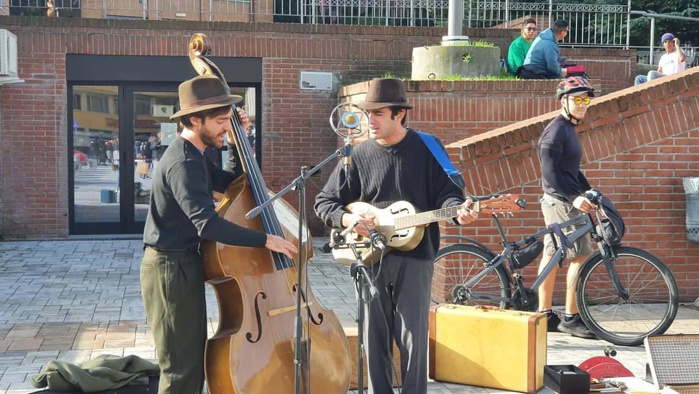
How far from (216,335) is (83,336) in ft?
10.2

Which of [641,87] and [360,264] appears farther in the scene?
[641,87]

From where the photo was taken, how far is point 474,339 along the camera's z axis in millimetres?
5984

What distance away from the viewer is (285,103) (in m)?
13.6

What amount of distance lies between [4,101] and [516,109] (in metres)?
7.40

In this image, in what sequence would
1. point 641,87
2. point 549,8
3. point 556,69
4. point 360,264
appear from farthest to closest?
point 549,8
point 556,69
point 641,87
point 360,264

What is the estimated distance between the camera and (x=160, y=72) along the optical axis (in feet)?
44.0

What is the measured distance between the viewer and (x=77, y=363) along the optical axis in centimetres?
604

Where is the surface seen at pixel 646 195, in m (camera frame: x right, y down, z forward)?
(2.81, -0.02, 8.49)

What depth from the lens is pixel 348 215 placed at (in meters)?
4.97

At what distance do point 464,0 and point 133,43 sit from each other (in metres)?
5.90

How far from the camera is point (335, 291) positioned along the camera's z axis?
9.30 meters

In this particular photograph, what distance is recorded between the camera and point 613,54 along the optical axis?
14.2 meters

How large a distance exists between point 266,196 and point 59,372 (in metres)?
1.60

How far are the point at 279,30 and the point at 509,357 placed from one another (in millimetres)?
8736

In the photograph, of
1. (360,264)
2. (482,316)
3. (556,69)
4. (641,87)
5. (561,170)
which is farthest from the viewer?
(556,69)

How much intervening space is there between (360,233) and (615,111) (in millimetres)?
4284

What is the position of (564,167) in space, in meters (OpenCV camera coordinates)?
(1.69, -0.23, 7.07)

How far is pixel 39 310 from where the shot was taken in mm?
8320

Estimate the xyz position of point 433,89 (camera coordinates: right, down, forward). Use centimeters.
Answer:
(98, -125, 1045)

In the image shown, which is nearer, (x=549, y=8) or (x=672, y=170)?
(x=672, y=170)

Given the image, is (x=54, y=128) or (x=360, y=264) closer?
(x=360, y=264)

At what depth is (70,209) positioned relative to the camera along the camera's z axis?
13594 millimetres
